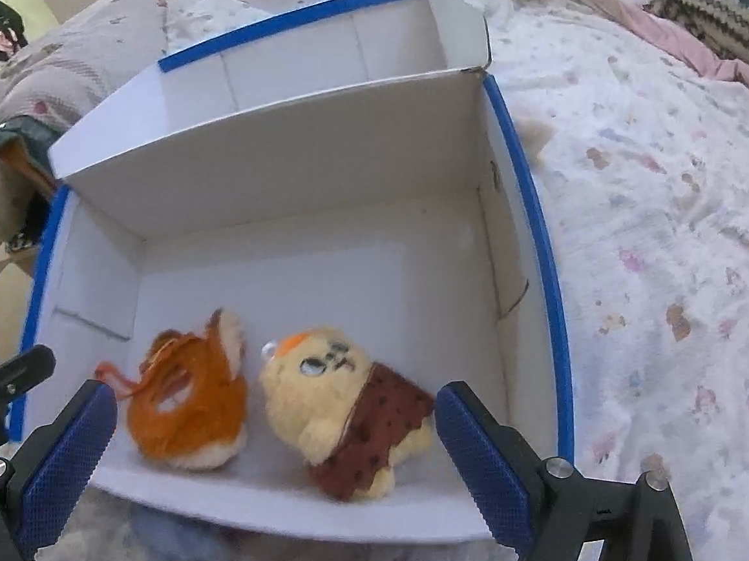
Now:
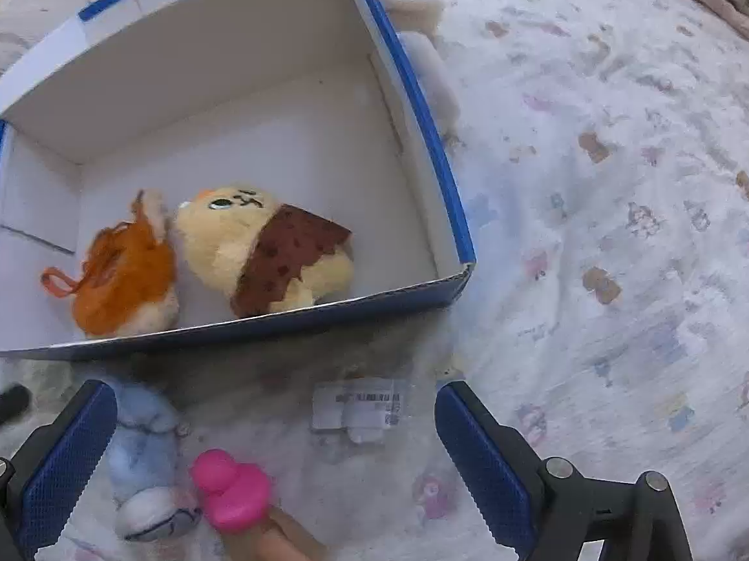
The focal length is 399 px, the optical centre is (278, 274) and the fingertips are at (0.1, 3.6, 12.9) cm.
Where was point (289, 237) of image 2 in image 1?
[382, 416]
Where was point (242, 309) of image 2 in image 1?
[324, 487]
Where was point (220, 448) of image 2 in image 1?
out of view
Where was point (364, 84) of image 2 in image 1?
[470, 223]
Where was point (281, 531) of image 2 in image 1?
out of view
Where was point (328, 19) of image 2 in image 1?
[449, 148]
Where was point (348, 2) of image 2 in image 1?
[474, 134]
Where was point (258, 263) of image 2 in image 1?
[349, 447]
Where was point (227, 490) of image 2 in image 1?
out of view
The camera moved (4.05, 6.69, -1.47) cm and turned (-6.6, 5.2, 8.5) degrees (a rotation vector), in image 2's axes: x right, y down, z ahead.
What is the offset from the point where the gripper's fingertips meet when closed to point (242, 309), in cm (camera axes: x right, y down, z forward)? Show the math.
Match in image 1: (324, 487)
Lens distortion: too large to triangulate
Estimated depth ≈ 21.9 cm
Right of the camera = (x − centre x) × depth / focal length = (242 − 278) × 21.9 / 399 = -2.0 cm
Down from the camera = (y − centre y) × depth / focal length = (309 − 274) × 21.9 / 399 = 1.9 cm
From the fingertips = (right, down, depth) − fingertips = (-2.0, 1.9, 21.9) − (0.1, 3.6, 12.9) = (-2.1, -1.7, 9.0) cm
Between the fingers? no
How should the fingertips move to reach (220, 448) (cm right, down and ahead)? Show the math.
Match in image 1: out of view, so can't triangulate
Estimated depth ≈ 22.1 cm
Right of the camera ≈ -3.5 cm
Down from the camera ≈ 10.5 cm
From the fingertips = (right, down, depth) − fingertips = (-3.5, 10.5, 22.1) − (0.1, 3.6, 12.9) = (-3.6, 6.9, 9.2) cm
Between the fingers? no
